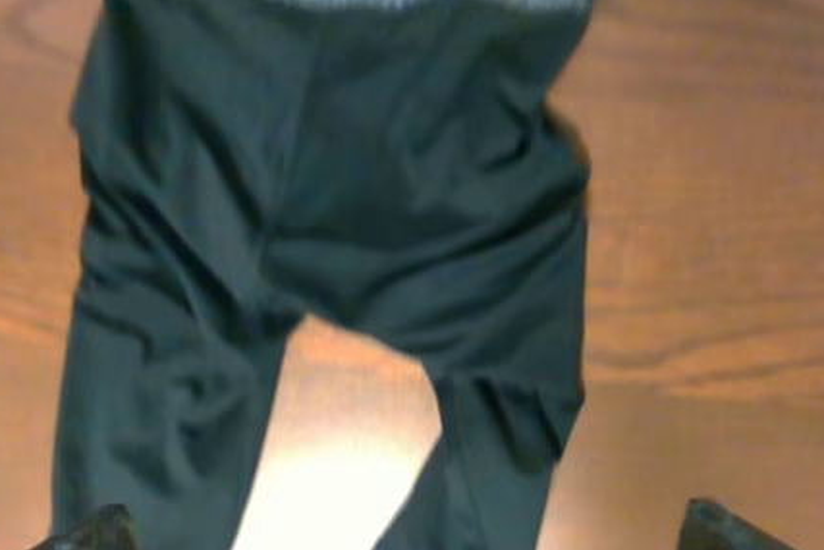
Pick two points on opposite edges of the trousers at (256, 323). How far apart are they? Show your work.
Actual size ≈ 37.2 cm
Edge pixels: (72, 319), (581, 332)
Size in pixels = √((581 − 72)² + (332 − 319)²) = 509 px
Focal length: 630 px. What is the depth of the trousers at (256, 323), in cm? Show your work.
Depth = focal length × actual size ÷ size in pixels = 630 × 37.2 ÷ 509 = 46.0 cm
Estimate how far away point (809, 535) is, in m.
0.383
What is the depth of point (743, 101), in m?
0.395
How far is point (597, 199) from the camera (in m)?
0.410
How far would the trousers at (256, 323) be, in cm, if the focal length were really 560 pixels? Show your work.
Depth = focal length × actual size ÷ size in pixels = 560 × 37.2 ÷ 509 = 40.9 cm
